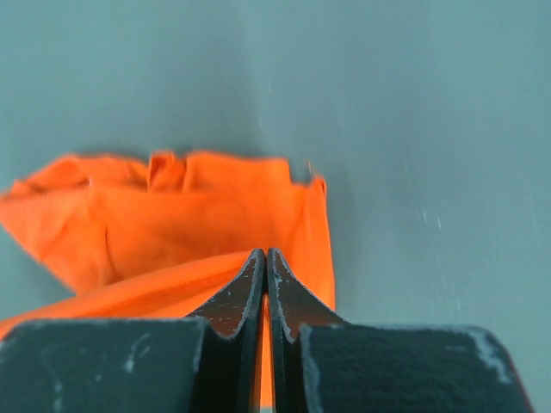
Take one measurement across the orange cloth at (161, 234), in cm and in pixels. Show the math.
Real span ≈ 24.8 cm
Edge pixels: (22, 247), (326, 220)
Span in pixels = √((326 - 22)² + (247 - 220)²) = 305 px
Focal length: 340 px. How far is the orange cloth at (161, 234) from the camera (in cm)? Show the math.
Distance = focal length × real span / span in pixels = 340 × 24.8 / 305 = 27.6 cm
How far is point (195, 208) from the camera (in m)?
0.255
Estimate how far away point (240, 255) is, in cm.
24.3
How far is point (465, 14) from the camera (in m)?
0.232
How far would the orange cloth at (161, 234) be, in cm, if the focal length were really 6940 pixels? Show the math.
Distance = focal length × real span / span in pixels = 6940 × 24.8 / 305 = 564.3 cm
